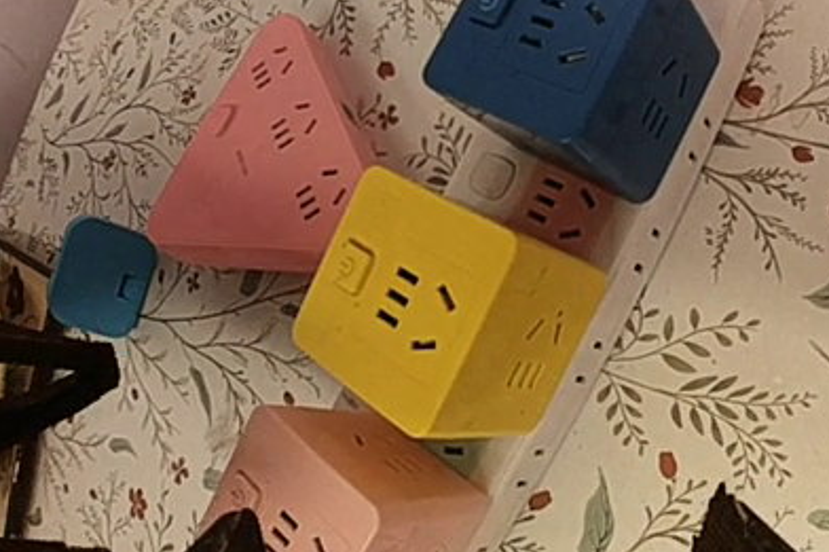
Q: Interpolating halfway from the white socket strip at (508, 466) toward the pink cube at (369, 521), is the new point to the left or right of where you started?
A: left
Q: Viewed upside down, would the pink cube at (369, 521) look lower in the photo than the blue plug at (580, 49)?
A: no
Q: If paint floods the photo upward from the bottom, does the pink cube at (369, 521) stay clear of it longer than the blue plug at (580, 49)?
A: no
Q: Nudge the blue plug at (580, 49) a little rightward in the picture: are the yellow plug block at (438, 314) and the blue plug at (580, 49) then further apart or closer together?
A: further apart
Q: If the photo were cut along a vertical line running between the pink cube at (369, 521) and the blue plug at (580, 49), which piece would hold the blue plug at (580, 49), the left or right one?
A: right
